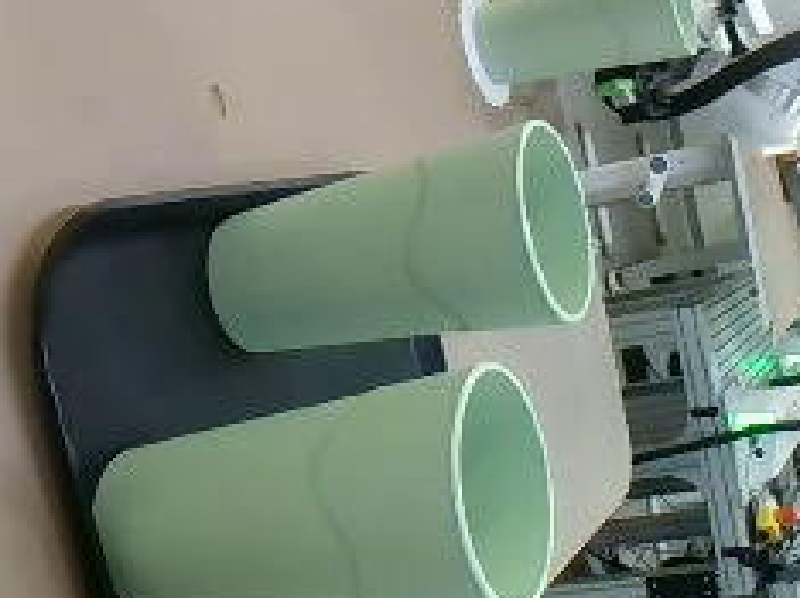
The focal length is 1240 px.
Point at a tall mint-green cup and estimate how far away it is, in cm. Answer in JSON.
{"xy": [398, 500], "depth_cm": 39.3}
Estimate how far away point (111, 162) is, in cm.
49.4
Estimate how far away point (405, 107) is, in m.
0.81
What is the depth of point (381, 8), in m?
0.78
